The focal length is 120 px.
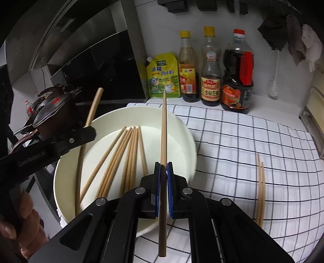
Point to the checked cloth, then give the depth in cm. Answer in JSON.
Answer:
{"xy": [253, 141], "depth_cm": 25.0}

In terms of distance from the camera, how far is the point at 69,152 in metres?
0.236

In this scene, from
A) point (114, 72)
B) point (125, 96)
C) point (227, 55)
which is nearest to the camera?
point (227, 55)

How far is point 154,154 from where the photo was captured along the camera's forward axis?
251mm

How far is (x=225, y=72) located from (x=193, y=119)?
0.562 feet

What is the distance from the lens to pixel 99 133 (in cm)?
30.6

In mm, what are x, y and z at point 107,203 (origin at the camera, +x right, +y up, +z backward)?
(-33, -39, -62)

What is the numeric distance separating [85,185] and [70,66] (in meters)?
0.656

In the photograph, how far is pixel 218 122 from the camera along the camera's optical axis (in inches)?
12.07

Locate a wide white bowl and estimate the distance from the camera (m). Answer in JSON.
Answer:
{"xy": [66, 162], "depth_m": 0.225}

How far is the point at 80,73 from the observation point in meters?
0.481

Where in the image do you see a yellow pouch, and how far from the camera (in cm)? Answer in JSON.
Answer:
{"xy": [164, 77], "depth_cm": 42.3}

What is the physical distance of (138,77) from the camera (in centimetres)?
40.3

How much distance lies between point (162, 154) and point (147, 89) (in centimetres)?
39.6

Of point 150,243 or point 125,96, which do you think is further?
point 125,96

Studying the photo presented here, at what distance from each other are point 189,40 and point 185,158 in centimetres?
32.8

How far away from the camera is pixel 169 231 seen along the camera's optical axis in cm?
16.2

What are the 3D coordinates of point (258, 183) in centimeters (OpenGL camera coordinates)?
(18.9, -9.0, -18.1)

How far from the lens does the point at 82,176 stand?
0.770 ft

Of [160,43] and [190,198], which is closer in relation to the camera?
[190,198]
